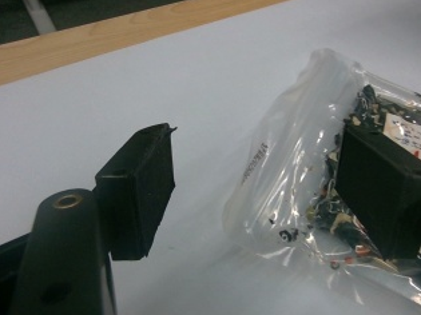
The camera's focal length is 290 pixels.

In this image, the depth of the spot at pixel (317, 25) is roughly 0.28m.
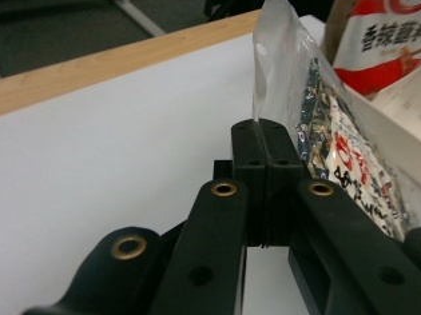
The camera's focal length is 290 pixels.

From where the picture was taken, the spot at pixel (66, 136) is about 0.28m away.
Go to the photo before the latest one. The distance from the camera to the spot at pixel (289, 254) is 0.14m.
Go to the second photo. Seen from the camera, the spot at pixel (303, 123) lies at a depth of 0.17m.
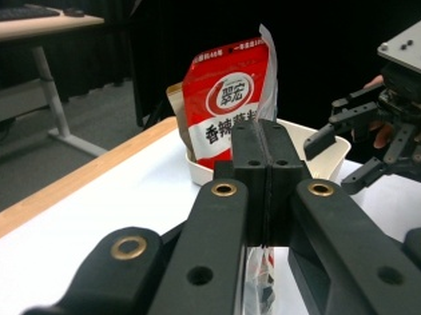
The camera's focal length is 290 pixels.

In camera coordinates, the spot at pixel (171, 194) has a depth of 0.48m.
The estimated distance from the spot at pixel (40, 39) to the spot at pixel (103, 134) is 0.93m.
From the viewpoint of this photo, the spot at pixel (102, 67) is 2.53m away.
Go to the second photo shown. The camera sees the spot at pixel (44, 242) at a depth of 0.22m.
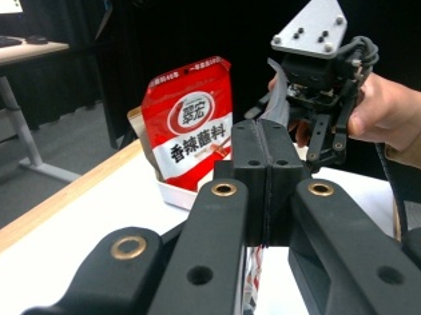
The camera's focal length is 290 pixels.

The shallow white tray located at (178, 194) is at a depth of 0.46m.
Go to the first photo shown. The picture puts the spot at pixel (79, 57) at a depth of 0.26m.
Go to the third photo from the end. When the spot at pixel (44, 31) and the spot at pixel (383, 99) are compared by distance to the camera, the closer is the spot at pixel (383, 99).
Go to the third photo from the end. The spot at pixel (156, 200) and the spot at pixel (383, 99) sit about 0.32m from each other.
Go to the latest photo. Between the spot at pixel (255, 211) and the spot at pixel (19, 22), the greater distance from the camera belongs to the spot at pixel (19, 22).
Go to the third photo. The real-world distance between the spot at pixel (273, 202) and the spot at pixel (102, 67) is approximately 2.72m.
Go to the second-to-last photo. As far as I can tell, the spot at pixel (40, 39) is 1.09m from the camera.
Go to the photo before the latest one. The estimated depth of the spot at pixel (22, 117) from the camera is 2.16m.
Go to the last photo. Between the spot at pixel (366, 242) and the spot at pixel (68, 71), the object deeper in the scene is the spot at pixel (68, 71).
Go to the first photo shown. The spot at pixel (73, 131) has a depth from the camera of 0.19m.
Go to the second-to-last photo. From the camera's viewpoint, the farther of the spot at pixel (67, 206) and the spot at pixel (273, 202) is the spot at pixel (67, 206).
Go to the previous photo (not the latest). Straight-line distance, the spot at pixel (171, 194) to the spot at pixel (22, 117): 2.12m.
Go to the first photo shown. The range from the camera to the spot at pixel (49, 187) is 0.17m.
